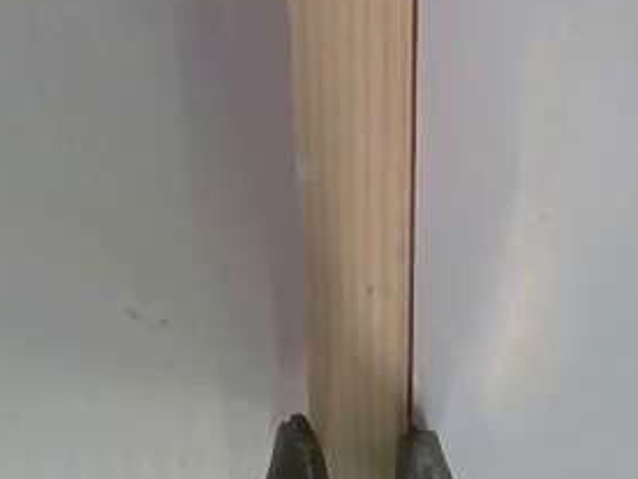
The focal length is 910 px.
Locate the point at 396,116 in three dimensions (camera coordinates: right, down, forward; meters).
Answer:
(0.011, -0.017, 0.127)

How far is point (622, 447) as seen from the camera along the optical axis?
15.7 cm

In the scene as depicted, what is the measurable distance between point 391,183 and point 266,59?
0.082 ft

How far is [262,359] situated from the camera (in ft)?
0.496

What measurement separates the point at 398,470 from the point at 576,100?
60 millimetres

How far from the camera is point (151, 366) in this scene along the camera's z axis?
0.152 meters

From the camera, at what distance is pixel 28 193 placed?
14.1 cm

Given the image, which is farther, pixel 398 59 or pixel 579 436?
pixel 579 436

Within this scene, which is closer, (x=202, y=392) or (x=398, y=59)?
(x=398, y=59)

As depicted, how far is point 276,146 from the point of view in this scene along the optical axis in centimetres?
13.7

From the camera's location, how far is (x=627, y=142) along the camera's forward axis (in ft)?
0.445

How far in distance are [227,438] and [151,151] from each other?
0.052 m

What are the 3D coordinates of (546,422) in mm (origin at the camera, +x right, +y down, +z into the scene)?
(40, 32, 155)

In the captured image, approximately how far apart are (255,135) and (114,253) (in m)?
0.030

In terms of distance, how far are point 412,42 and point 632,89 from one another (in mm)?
33

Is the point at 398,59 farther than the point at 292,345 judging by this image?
No

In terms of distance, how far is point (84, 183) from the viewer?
5.52 inches

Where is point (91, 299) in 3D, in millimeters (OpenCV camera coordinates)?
(-36, 10, 148)

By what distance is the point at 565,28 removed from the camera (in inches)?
5.10

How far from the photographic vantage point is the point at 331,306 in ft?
0.444

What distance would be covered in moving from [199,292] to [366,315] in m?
0.029
